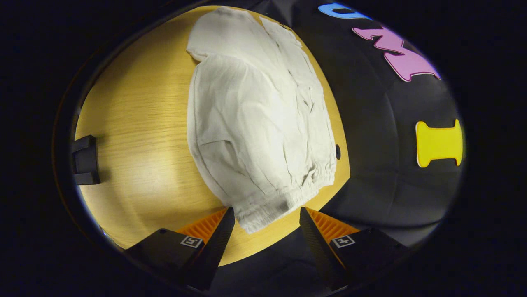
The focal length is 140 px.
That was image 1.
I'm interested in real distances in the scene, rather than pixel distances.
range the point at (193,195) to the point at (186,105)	116 mm
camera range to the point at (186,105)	125 mm
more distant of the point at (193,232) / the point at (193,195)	the point at (193,195)
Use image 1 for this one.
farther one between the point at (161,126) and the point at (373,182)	the point at (373,182)
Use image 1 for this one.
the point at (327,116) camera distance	349 mm
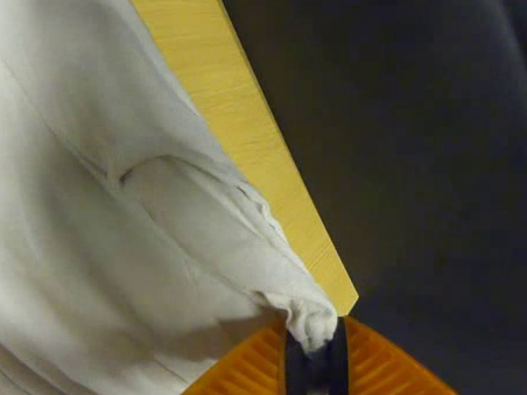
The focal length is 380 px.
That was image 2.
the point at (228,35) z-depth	363 mm
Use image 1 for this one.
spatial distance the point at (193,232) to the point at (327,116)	414 mm
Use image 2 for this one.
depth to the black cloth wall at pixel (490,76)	244 mm
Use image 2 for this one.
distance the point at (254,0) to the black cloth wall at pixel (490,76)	249 mm
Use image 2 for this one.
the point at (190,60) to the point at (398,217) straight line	287 mm
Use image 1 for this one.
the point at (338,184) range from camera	395 mm
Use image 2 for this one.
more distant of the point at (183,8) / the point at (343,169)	the point at (343,169)
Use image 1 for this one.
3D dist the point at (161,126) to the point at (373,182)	671 mm
